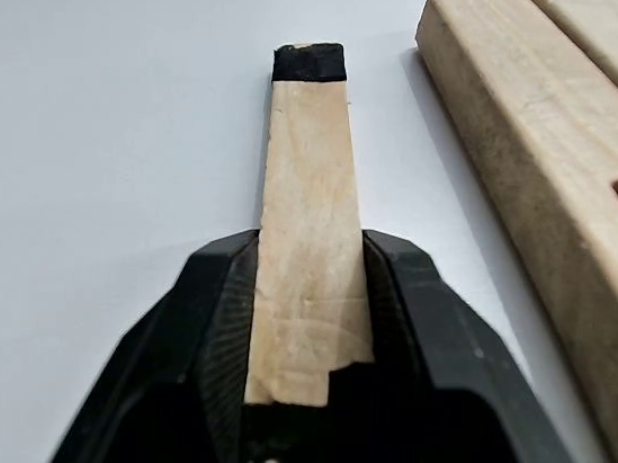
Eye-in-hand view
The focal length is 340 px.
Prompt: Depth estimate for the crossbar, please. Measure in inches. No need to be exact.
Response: Roughly 4 inches.

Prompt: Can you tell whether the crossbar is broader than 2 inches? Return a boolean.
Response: False

